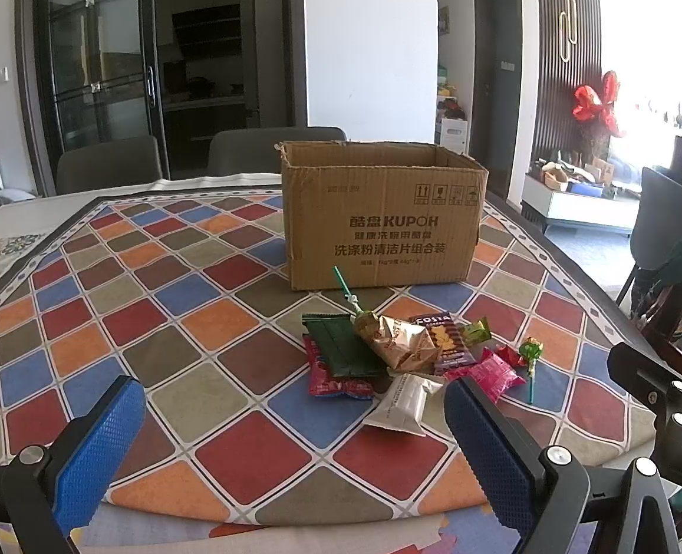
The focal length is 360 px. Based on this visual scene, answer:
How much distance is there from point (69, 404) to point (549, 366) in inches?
18.68

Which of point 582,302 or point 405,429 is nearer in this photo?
point 405,429

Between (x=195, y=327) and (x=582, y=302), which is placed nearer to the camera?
(x=195, y=327)

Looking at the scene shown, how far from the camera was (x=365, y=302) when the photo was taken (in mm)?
416

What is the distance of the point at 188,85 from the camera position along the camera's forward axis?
3129 millimetres

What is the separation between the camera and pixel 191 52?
295.6 cm

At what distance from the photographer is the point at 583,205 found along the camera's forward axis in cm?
217.7

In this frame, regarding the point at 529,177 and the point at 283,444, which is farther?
the point at 529,177

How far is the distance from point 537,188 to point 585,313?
2297 millimetres

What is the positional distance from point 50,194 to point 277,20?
1565 mm

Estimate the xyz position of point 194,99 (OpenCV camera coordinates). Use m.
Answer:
(-1.396, -1.757, 3.042)

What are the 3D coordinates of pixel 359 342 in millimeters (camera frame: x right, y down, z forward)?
(18, 59, 324)

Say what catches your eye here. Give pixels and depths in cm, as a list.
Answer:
- cardboard box (378,220): 38.7 cm
- snacks (408,356): 28.1 cm
- desk (193,322): 37.0 cm

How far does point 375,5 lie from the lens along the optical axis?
1248 mm

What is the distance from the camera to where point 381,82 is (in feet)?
4.731

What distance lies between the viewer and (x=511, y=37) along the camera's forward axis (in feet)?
7.903

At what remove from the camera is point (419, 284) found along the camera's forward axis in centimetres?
45.1

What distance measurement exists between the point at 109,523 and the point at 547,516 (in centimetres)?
26.0
